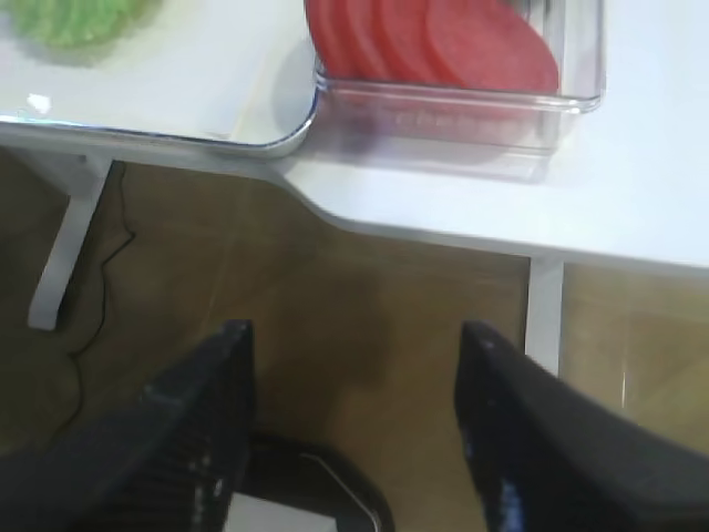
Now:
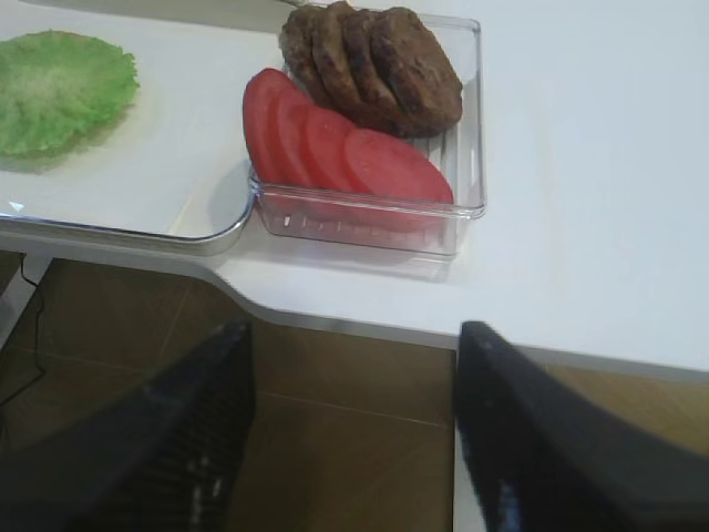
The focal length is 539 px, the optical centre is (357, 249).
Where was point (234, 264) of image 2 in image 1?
[303, 167]
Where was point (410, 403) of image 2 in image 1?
[483, 265]
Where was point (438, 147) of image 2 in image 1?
[541, 3]
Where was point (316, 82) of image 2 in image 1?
out of view
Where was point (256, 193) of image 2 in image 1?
[323, 89]
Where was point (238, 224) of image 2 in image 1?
[305, 126]
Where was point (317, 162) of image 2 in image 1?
[393, 47]
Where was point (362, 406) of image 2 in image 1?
[435, 267]
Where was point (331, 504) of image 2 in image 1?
[406, 356]
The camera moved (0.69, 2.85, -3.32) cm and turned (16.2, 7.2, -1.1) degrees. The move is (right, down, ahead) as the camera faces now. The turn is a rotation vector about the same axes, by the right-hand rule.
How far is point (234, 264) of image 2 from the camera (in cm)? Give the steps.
Match in image 1: (303, 167)
Lens distortion: small
With the camera's turn undone = (303, 167) rotated by (-16.2, -7.2, 1.1) degrees = (233, 319)
Parallax in y = 319 − 264 = 55 px
Pixels from centre = 319 − 249 = 70 px
Depth = (focal length × move down − pixels from centre × move ahead) ÷ parallax = (539 × 2.85 − 70 × (-3.32)) ÷ 55 = (1536.15 − (-232.4)) ÷ 55 = 1768.55 ÷ 55 = 32.2 cm
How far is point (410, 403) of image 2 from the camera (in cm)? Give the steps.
Match in image 1: (483, 265)
Lens distortion: small
With the camera's turn undone = (483, 265) rotated by (-16.2, -7.2, 1.1) degrees = (415, 423)
Parallax in y = 423 − 403 = 20 px
Pixels from centre = 423 − 249 = 174 px
Depth = (focal length × move down − pixels from centre × move ahead) ÷ parallax = (539 × 2.85 − 174 × (-3.32)) ÷ 20 = (1536.15 − (-577.68)) ÷ 20 = 2113.83 ÷ 20 = 105.7 cm
